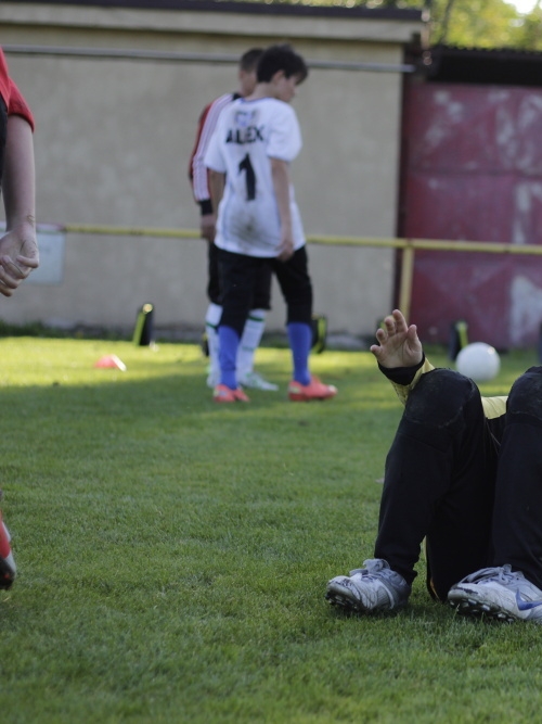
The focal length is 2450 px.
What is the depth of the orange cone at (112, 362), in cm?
1825.0
